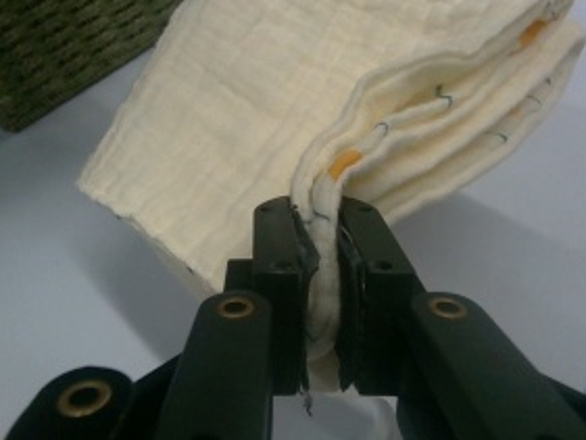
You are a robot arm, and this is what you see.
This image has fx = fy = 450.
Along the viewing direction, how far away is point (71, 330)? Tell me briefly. Around 8.3 in.
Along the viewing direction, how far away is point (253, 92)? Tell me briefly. Around 5.8 in.
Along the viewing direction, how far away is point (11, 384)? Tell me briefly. Around 7.8 in.
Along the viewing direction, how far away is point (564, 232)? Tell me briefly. Around 7.8 in.
